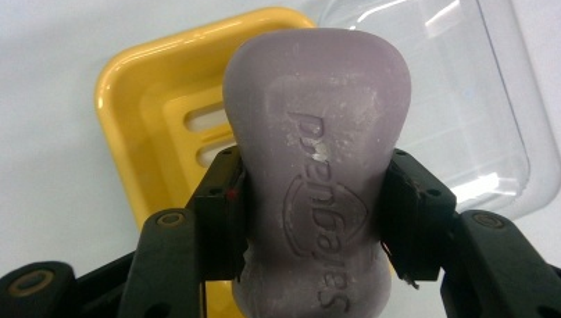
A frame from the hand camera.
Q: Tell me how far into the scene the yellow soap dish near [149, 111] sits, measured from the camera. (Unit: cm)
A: 13.4
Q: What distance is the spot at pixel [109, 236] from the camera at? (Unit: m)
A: 0.150
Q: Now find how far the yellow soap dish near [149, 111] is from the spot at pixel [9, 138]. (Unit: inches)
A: 2.9
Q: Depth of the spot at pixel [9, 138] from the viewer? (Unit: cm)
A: 14.4
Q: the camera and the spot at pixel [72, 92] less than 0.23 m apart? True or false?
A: true
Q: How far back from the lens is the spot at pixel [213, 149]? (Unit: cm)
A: 14.2
